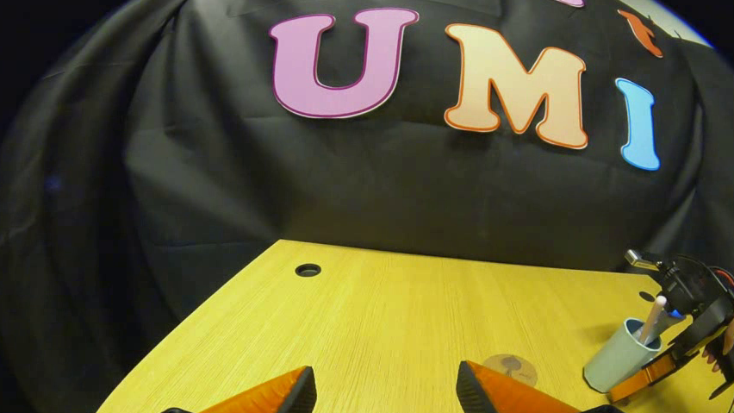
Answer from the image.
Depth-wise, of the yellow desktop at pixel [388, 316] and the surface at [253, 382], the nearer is the surface at [253, 382].
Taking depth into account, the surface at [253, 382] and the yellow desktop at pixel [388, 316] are 0.24 meters apart.
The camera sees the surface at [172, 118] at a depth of 0.53 meters.
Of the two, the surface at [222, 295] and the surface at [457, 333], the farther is the surface at [222, 295].
